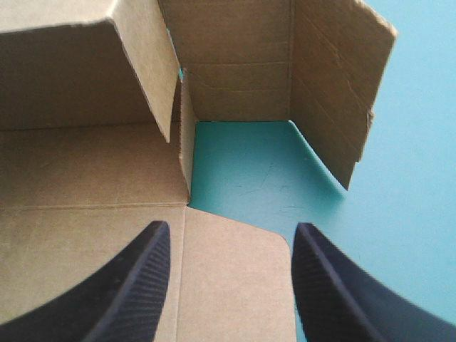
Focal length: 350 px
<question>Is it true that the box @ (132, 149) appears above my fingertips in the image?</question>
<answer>yes</answer>
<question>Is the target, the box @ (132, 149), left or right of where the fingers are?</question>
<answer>left</answer>
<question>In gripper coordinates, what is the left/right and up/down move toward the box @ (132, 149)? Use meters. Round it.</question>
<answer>0.10 left, 0.05 down</answer>
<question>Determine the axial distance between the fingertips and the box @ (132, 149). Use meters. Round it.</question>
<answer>0.25</answer>
